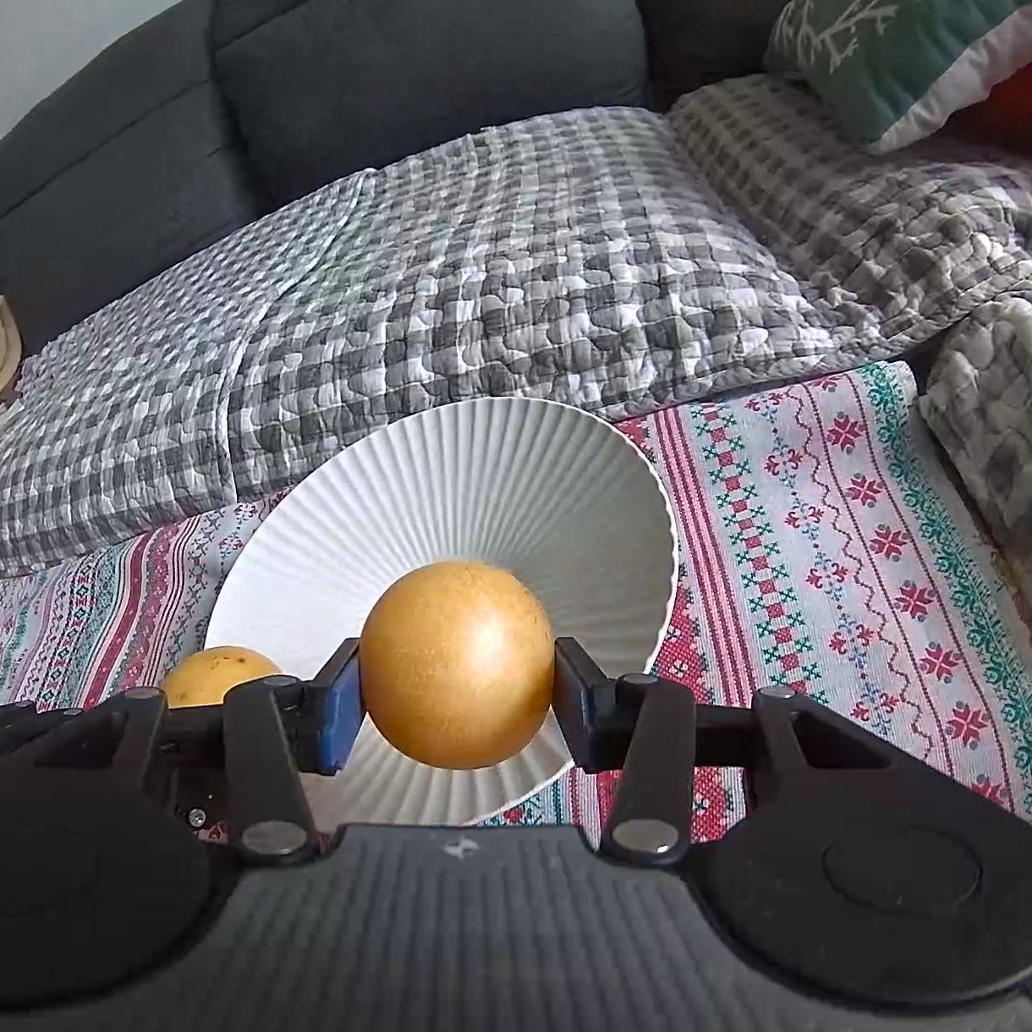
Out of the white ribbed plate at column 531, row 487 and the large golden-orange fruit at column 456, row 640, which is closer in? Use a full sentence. Comparing the white ribbed plate at column 531, row 487 with the large golden-orange fruit at column 456, row 640, the nearer to the camera is the large golden-orange fruit.
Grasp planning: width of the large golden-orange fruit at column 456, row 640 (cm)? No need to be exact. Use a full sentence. Edge to edge, the large golden-orange fruit at column 456, row 640 spans 4 centimetres.
